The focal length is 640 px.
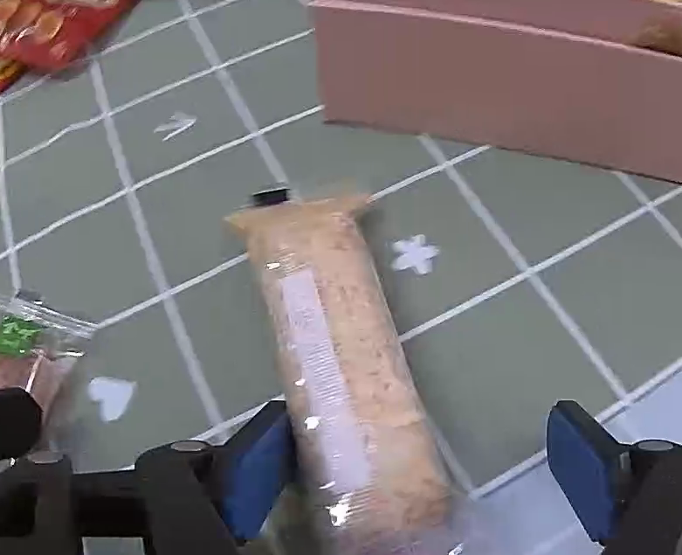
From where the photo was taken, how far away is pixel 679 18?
0.152 metres

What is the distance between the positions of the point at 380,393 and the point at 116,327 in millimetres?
99

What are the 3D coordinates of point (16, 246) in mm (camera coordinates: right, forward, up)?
(-119, 217, 10)

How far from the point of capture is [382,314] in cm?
15.6

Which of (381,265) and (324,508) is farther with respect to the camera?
(381,265)

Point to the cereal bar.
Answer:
(339,354)

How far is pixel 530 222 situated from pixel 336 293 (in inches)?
2.92

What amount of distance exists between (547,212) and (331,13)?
93 mm

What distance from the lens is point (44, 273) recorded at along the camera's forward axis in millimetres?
209

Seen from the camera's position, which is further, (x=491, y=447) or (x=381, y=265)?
(x=381, y=265)

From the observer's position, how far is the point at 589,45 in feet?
0.553

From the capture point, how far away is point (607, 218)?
0.196 meters

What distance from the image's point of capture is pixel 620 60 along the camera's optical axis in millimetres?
169

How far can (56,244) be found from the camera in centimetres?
21.5

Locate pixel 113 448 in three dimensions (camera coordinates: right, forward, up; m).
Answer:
(-0.065, 0.173, -0.048)

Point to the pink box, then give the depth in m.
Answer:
[623, 109], 0.183 m

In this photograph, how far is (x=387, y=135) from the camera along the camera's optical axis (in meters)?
0.225

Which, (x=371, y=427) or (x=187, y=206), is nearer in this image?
(x=371, y=427)

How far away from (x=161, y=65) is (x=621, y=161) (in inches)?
7.46
